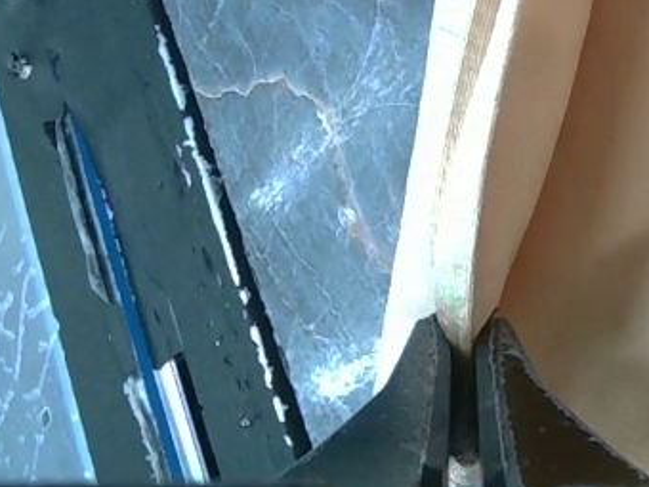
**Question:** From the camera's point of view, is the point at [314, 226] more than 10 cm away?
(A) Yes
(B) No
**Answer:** A

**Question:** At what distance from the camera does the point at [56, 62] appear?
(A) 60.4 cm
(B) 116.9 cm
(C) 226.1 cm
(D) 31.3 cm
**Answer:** D

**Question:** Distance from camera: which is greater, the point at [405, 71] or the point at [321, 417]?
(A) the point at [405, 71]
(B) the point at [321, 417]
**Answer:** B

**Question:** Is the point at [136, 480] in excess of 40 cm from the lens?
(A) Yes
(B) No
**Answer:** B

